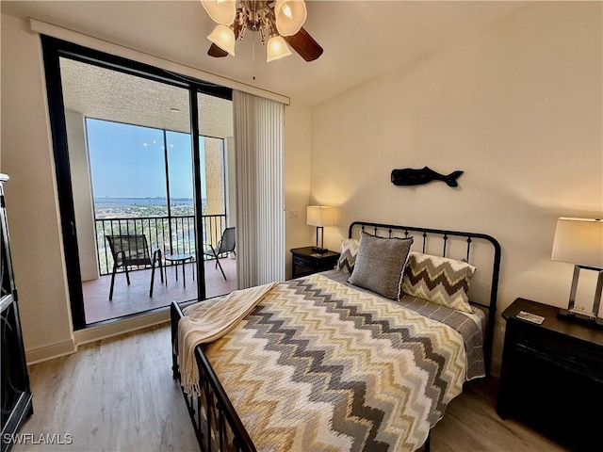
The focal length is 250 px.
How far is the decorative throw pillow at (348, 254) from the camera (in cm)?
258.6
